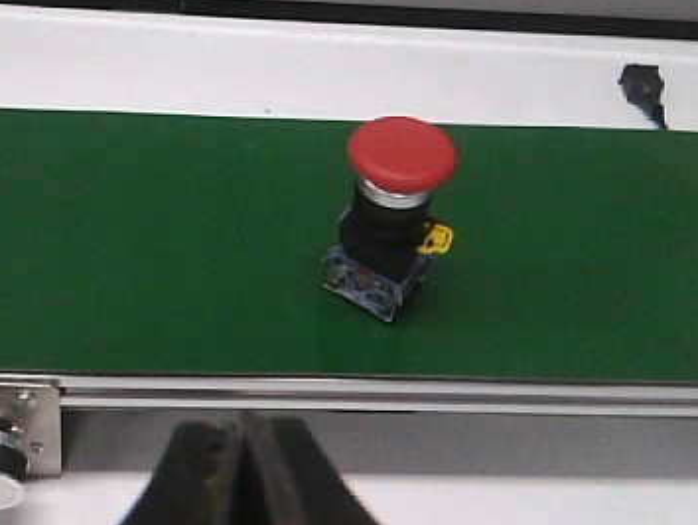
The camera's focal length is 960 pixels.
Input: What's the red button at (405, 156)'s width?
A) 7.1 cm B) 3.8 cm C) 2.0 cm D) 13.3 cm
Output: B
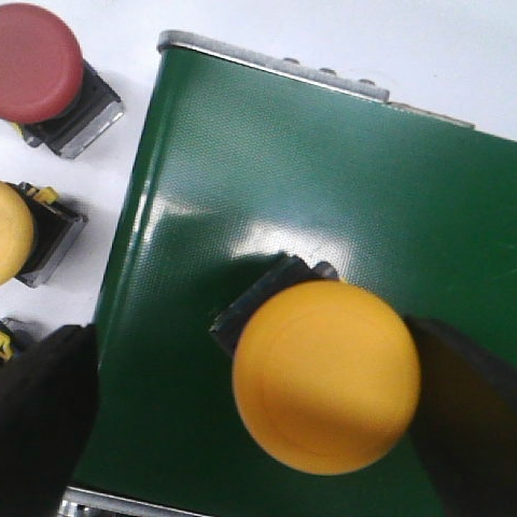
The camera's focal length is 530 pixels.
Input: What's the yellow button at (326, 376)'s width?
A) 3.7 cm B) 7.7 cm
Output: A
